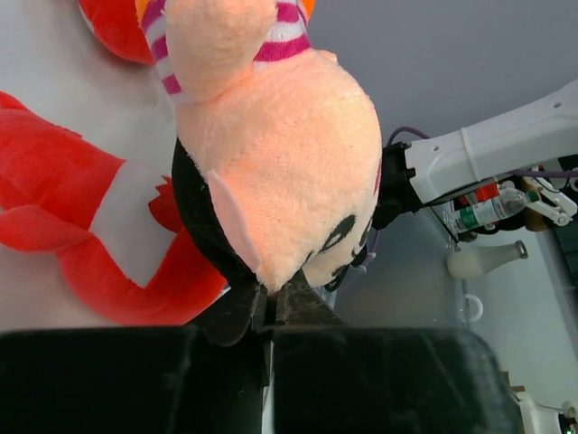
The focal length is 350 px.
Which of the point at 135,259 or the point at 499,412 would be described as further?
the point at 135,259

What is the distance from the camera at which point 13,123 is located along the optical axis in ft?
0.682

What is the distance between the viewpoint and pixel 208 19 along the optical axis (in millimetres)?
87

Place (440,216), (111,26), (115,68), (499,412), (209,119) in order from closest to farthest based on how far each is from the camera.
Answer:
(499,412) < (209,119) < (111,26) < (115,68) < (440,216)

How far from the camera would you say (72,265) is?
0.208m

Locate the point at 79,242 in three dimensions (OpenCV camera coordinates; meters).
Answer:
(-0.118, 0.012, 0.196)

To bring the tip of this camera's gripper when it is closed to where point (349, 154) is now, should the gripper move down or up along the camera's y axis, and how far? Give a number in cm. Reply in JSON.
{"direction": "up", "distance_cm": 3.7}

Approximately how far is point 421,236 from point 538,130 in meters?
0.494

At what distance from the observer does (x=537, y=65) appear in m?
0.590

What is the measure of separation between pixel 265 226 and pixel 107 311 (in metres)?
0.162

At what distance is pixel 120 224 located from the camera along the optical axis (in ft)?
0.664

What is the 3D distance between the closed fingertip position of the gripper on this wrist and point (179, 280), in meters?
0.086

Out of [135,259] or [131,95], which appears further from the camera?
[131,95]

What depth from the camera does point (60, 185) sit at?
19.7cm

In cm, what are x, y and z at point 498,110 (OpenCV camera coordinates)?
(39.0, -21.0, 66.2)

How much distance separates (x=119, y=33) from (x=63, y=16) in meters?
0.071

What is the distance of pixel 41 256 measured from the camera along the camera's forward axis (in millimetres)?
245

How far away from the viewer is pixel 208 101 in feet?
0.355

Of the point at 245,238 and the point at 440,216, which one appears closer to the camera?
the point at 245,238

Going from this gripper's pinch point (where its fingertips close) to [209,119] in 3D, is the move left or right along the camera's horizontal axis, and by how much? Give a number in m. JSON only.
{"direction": "left", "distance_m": 0.019}

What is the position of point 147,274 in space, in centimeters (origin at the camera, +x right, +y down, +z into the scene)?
(-8.1, 2.9, 19.9)

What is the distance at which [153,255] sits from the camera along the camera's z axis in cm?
20.0

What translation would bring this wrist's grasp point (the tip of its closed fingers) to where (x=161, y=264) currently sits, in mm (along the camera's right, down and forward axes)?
(-69, 8, 52)

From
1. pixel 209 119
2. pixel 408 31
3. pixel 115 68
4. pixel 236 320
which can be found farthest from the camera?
pixel 408 31

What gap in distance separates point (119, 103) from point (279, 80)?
0.944 ft

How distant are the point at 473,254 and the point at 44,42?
2.867 feet

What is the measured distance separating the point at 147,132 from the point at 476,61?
570 millimetres
